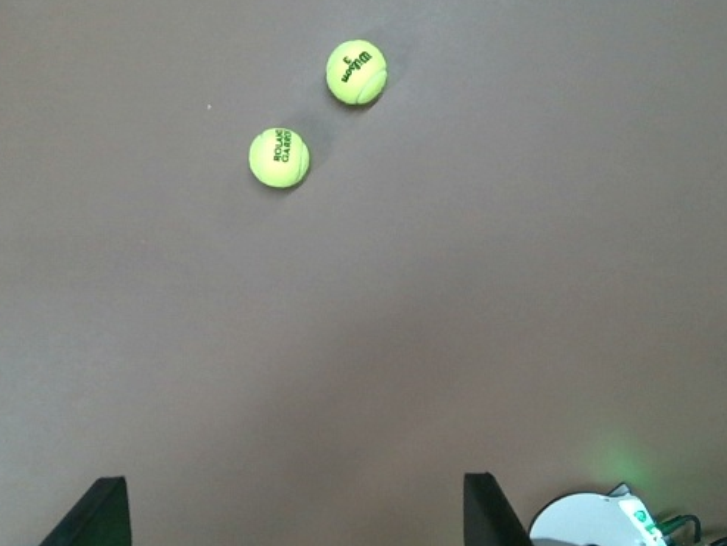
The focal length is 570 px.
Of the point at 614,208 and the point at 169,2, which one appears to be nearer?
the point at 169,2

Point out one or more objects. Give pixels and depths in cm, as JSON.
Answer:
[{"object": "fuzzy yellow-green tennis ball", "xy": [278, 156], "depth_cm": 62.6}]

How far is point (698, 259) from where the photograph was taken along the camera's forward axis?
2.358 feet

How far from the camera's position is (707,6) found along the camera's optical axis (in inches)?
26.41

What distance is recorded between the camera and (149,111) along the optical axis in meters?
0.674

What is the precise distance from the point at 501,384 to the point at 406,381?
121mm

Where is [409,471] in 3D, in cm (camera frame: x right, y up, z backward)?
(6.1, -26.4, -75.5)

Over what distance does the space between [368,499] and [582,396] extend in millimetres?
310

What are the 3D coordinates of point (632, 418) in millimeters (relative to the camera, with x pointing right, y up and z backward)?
(347, -189, -751)

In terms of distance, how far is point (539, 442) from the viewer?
29.64 inches

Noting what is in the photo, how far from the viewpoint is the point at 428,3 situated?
2.173 feet

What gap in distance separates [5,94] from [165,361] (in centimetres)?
38.0

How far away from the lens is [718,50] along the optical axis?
26.74 inches

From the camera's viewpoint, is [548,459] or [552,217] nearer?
[552,217]

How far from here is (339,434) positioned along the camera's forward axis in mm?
745

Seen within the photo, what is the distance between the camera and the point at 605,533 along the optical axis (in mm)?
697

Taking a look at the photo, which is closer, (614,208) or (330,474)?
(614,208)

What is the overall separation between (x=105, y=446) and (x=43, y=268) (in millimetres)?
249
